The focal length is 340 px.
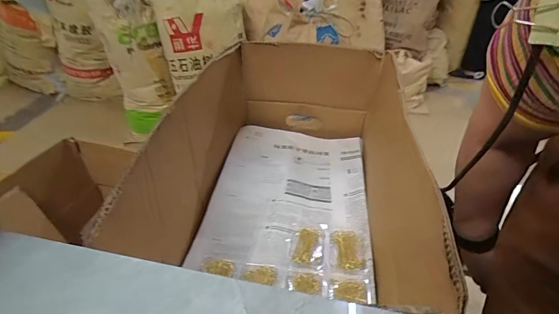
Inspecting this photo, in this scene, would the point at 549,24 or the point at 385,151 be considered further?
the point at 385,151

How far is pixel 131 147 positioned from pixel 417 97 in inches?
65.10

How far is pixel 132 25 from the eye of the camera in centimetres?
174.2

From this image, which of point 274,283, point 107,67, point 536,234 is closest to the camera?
point 536,234

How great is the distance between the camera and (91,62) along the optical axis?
213.2 cm

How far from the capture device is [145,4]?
1664 millimetres

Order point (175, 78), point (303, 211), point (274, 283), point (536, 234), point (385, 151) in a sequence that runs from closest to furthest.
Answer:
point (536, 234)
point (274, 283)
point (303, 211)
point (385, 151)
point (175, 78)

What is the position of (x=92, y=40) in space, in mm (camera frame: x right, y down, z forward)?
(-1100, -689, 1984)

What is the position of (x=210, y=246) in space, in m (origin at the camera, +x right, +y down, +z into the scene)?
(-0.124, 0.161, 0.610)

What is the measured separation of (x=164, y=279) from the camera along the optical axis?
204mm

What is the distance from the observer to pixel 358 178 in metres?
0.734

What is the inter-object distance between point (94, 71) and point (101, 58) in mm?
144

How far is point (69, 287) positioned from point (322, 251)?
0.448 metres

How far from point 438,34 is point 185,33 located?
160.5cm

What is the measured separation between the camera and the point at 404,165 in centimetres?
75.2

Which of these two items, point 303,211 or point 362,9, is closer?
point 303,211

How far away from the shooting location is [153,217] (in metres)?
0.562

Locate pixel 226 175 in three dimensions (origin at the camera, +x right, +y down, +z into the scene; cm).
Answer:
(-11.4, 3.9, 73.9)

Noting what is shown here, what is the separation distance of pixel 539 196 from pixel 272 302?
36.7 cm

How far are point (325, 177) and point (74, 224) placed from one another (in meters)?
0.617

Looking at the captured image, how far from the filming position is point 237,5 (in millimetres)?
1592

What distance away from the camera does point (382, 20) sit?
71.66 inches

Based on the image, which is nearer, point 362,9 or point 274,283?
point 274,283
